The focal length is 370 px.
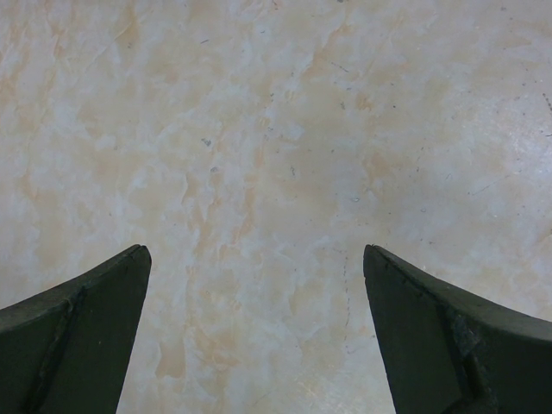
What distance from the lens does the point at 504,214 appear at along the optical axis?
24.5cm

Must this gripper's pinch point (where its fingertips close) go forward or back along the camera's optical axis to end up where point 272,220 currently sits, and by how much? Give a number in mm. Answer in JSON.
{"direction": "forward", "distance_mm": 144}

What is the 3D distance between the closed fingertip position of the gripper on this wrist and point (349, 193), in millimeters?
144

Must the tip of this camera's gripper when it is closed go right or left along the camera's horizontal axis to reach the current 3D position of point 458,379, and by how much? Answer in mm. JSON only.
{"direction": "right", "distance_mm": 47}

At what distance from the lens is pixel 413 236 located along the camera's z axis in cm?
26.0

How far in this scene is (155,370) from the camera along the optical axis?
1.036 ft

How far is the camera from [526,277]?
0.782ft

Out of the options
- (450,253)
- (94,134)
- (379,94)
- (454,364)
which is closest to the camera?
(454,364)

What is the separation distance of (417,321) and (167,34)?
0.333m

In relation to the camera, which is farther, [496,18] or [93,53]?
[93,53]

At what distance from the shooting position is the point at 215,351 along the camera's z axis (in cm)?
30.0

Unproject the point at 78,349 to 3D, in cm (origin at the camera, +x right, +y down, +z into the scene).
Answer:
(-4.8, 3.5, 8.8)

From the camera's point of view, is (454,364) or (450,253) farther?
(450,253)

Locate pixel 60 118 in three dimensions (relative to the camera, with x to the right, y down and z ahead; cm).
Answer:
(-22.4, -9.2, 37.3)

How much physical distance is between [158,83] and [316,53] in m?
0.148

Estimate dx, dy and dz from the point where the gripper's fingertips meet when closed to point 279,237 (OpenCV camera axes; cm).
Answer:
(1.0, 0.4, 14.1)

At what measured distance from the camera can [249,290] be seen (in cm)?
29.5

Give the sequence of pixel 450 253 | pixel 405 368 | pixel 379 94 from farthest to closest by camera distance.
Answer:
pixel 379 94
pixel 450 253
pixel 405 368

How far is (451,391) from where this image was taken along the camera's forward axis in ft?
0.275

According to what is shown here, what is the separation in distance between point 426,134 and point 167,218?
21.7cm

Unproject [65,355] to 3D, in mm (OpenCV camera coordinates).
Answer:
(-48, 34, 82)

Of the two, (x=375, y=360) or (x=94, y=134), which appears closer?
(x=375, y=360)

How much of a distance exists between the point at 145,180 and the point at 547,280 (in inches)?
12.18

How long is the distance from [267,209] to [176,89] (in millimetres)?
141

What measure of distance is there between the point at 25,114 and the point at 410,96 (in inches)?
15.38

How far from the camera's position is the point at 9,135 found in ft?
1.298

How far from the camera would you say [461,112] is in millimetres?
257
